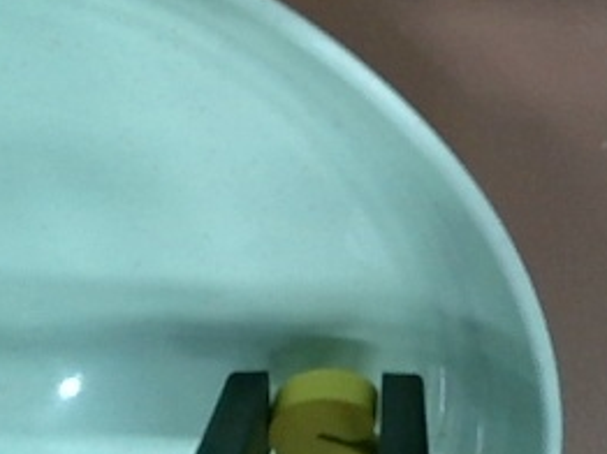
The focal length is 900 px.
Using depth, how far is the spot at x=499, y=195 from the spot at x=288, y=165? Reply in plain English. Going straight from the spot at x=499, y=195 to the spot at x=288, y=165 covers 3.8 centimeters.
Can you tell how far the spot at x=288, y=165 is from the camera? Reply in plain English. The spot at x=288, y=165 sits 14.4 centimeters from the camera.
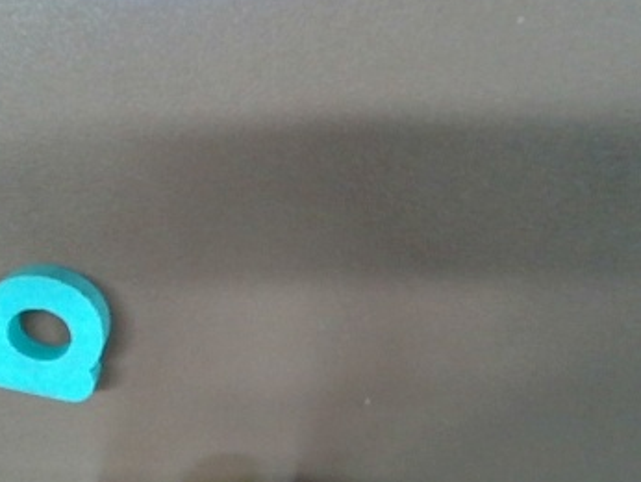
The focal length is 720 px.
Using depth, how far is the spot at x=391, y=154 from the spot at x=199, y=327? Reply in plain English. Going straight from the spot at x=391, y=154 to the spot at x=199, y=327 covers 5.0 centimeters.
Can you tell how far the spot at x=158, y=232 is from the camera? Reply in plain English. The spot at x=158, y=232 sits 13.6 centimeters from the camera.
